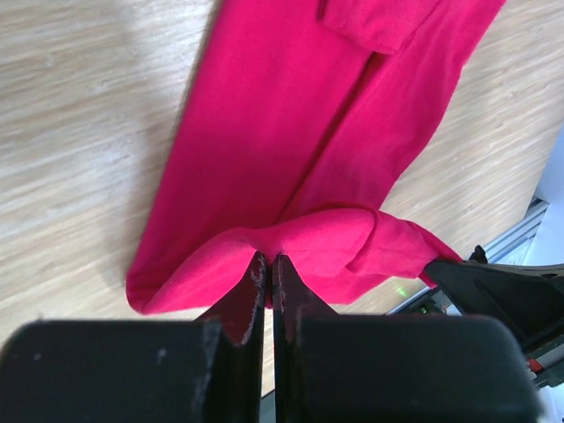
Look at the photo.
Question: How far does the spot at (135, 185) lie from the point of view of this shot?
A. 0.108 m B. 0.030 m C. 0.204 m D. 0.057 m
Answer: C.

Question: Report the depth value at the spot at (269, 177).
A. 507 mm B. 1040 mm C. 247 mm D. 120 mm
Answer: C.

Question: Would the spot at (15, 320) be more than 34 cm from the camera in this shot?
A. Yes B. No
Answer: B.

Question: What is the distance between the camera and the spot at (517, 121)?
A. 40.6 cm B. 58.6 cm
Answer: A.

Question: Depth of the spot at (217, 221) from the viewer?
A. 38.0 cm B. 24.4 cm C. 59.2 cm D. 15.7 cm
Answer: B.

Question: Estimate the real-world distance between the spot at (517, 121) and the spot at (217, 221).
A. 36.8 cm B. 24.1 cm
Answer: A.

